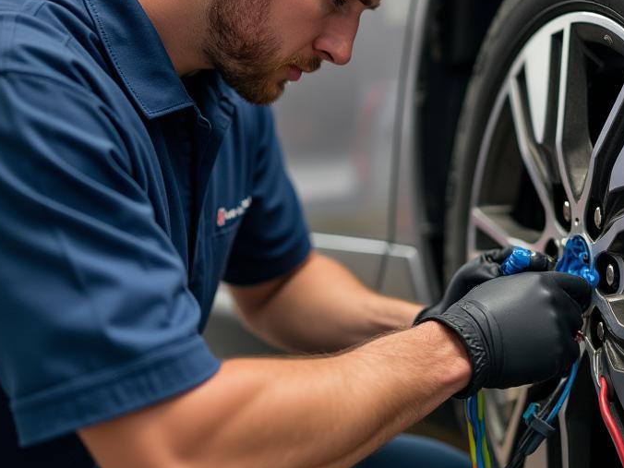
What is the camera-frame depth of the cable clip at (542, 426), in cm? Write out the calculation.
Edges: (527, 423), (554, 423)
Real size across the view ≈ 2.9 cm
Apparent size = 554 - 527 = 27 px
Focal length ≈ 1090 px
Distance = focal length * real size / apparent size = 1090 * 2.9 / 27 = 117.1 cm
